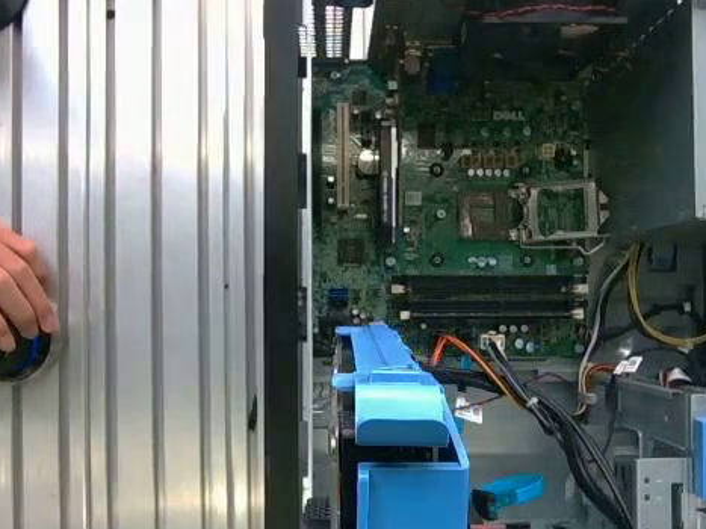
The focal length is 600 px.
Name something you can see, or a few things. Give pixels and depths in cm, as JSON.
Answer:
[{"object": "black knob", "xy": [0, 354], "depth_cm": 44.9}]

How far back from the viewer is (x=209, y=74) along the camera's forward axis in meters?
0.525

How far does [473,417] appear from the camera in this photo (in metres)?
0.446

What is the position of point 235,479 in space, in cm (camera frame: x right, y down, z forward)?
(-10.0, 18.3, 49.8)

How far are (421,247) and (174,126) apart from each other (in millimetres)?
235

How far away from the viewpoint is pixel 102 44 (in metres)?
0.523

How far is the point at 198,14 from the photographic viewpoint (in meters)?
0.529

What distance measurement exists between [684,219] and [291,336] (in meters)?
0.255

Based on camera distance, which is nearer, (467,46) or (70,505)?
(467,46)

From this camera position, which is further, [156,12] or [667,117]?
[156,12]

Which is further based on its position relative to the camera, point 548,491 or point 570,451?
point 548,491

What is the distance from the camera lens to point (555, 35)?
397mm

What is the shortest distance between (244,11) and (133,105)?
126 mm

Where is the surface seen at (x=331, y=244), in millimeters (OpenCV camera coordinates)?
(-18, -16, 496)

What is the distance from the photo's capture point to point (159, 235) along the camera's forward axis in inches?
20.26

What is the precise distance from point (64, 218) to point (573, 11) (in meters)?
0.423

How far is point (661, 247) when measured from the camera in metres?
0.513

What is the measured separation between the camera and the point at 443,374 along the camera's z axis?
0.442 metres
